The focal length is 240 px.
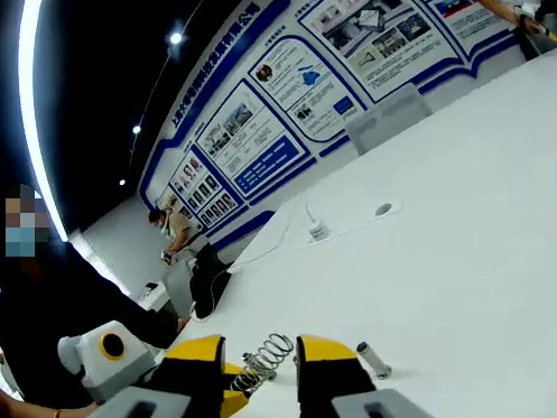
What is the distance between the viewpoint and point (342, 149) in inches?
87.63

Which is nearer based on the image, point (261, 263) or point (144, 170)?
point (261, 263)

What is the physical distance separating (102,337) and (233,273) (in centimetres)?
71.3

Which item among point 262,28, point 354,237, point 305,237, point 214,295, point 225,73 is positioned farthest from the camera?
point 225,73

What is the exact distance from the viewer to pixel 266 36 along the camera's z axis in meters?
1.832

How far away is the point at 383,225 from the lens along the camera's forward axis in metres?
0.423

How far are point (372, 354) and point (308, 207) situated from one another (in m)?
0.746

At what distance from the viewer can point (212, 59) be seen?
218.7 cm

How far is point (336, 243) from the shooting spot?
0.502 metres

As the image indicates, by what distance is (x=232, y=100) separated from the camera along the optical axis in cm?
240.4

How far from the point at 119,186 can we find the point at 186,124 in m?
2.551

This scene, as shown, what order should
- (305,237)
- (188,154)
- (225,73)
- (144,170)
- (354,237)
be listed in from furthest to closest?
1. (144,170)
2. (188,154)
3. (225,73)
4. (305,237)
5. (354,237)

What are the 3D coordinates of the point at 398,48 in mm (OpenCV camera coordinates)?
(1009, -1340, 1428)

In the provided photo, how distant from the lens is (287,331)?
0.349 meters

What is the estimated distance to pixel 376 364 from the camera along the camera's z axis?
168 millimetres

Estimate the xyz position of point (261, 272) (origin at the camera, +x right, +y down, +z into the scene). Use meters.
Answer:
(-0.048, 0.185, 0.666)

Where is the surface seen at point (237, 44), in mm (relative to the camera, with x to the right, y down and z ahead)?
(-390, -1722, 1983)

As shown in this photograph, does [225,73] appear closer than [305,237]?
No

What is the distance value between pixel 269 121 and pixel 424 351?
246.6cm

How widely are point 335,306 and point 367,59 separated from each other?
2034 mm

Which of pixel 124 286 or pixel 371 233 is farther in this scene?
pixel 124 286

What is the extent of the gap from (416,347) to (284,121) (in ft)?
7.809

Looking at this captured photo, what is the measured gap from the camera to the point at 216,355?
7.1 centimetres
